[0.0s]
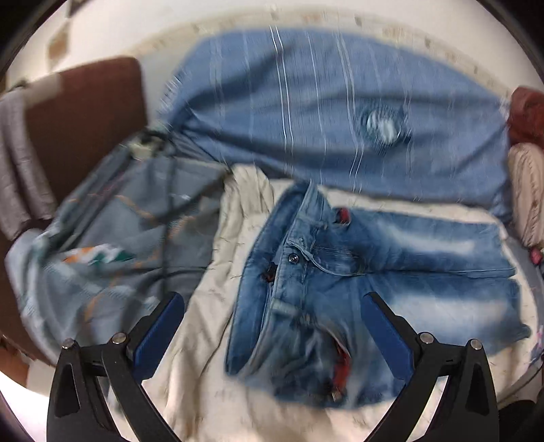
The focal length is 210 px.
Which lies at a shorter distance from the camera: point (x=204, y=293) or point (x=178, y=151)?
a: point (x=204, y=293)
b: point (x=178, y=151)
a
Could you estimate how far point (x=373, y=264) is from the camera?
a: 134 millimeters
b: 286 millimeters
b
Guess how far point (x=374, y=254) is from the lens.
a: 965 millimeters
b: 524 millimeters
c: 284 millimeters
c
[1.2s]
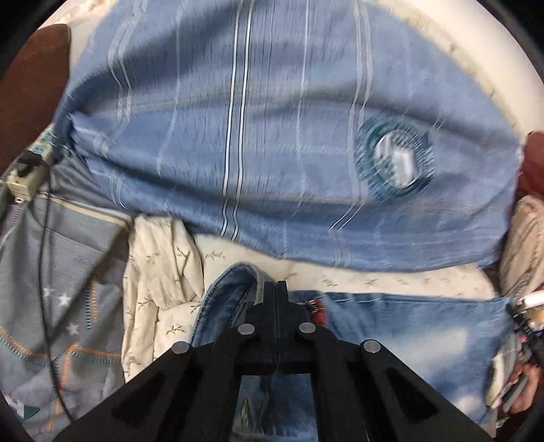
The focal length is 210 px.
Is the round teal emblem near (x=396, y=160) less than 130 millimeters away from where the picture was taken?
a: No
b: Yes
a
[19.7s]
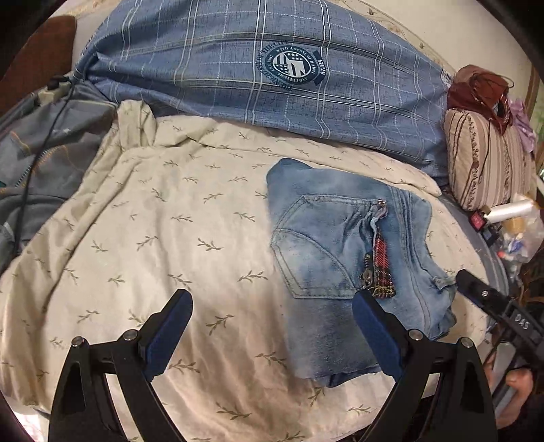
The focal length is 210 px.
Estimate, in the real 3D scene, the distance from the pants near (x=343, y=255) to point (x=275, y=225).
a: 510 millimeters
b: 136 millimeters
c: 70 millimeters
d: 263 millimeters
c
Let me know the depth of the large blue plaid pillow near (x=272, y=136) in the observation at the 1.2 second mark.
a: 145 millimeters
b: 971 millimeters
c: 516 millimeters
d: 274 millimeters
d
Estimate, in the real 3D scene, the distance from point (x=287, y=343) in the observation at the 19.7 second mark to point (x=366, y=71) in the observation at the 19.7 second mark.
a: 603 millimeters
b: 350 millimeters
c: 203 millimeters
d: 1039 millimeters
a
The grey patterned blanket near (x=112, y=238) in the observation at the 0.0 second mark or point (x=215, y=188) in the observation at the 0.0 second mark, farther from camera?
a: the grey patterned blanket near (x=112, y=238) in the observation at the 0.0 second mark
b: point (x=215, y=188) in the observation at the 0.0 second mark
b
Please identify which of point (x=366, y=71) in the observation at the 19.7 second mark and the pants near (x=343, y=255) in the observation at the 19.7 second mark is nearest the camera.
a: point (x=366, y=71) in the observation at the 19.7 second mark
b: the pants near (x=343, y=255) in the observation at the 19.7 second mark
b
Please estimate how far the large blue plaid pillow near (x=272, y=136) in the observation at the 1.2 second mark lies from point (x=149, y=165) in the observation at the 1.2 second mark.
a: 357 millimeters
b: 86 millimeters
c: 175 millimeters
c
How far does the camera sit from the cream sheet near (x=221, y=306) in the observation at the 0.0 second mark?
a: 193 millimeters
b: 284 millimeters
b
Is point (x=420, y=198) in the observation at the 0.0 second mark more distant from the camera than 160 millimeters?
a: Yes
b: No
a
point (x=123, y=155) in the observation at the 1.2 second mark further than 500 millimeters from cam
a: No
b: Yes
a
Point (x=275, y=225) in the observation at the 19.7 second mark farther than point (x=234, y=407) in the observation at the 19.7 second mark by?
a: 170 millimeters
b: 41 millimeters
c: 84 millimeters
c
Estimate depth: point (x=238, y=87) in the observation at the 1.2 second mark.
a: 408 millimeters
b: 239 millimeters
b
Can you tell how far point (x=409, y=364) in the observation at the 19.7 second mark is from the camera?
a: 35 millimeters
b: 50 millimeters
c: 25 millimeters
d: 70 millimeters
b
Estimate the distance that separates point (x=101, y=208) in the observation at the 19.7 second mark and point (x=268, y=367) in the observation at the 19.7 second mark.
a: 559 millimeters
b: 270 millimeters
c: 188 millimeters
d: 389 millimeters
b
